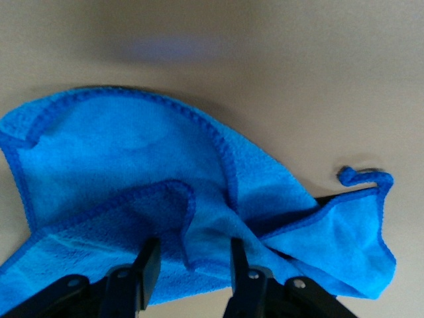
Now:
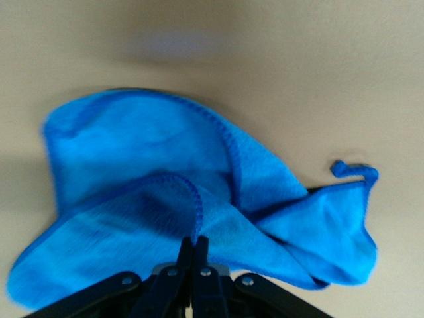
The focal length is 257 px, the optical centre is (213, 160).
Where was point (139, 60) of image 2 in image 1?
[108, 52]
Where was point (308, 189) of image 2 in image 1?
[316, 199]
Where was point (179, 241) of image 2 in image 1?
[168, 259]
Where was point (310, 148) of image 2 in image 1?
[316, 152]
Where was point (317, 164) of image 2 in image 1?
[324, 170]
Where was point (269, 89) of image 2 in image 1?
[267, 84]
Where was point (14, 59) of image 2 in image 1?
out of view
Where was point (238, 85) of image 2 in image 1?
[229, 80]
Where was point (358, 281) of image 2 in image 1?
[369, 298]
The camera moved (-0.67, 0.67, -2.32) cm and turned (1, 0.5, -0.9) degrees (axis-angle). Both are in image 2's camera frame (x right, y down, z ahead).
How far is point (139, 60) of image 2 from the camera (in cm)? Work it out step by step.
In image 1: (108, 52)
Lens distortion: small
With the camera's turn undone = (108, 52) rotated by (-1, -0.5, 0.9) degrees = (108, 55)
Parallax in x = 108 − 139 = -31 px
Pixels from centre = 108 − 213 = -105 px
Depth = (focal length × move right − pixels from centre × move ahead) / parallax = (257 × (-0.67) − (-105) × (-2.32)) / (-31) = (-172.19 − 243.6) / (-31) = -415.79 / (-31) = 13.4 cm
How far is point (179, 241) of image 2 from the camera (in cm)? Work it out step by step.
In image 1: (168, 259)
Lens distortion: small
With the camera's turn undone = (168, 259) rotated by (-1, -0.5, 0.9) degrees = (164, 264)
Parallax in y = 264 − 241 = 23 px
Pixels from centre = 264 − 160 = 104 px
Depth = (focal length × move down − pixels from centre × move ahead) / parallax = (257 × 0.67 − 104 × (-2.32)) / 23 = (172.19 − (-241.28)) / 23 = 413.47 / 23 = 18.0 cm
